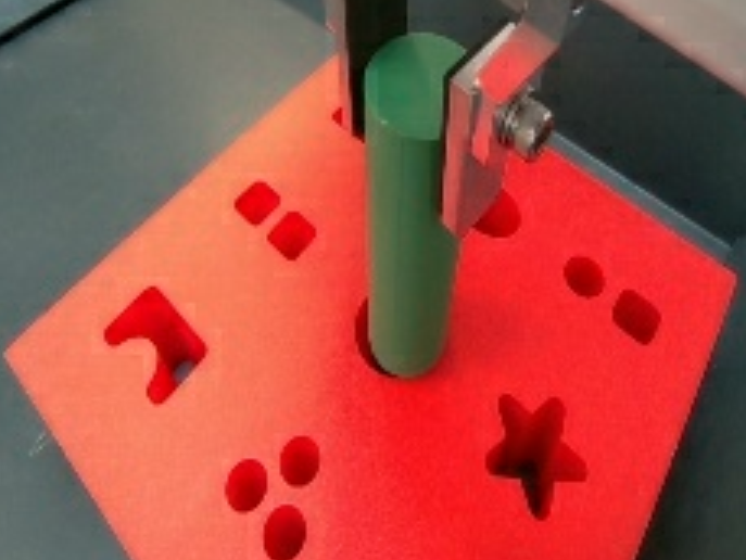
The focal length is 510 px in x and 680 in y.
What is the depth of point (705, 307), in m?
0.223
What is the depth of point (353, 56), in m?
0.138
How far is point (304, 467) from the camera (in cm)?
20.1
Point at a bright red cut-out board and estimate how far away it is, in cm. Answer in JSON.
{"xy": [285, 499], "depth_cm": 18.2}
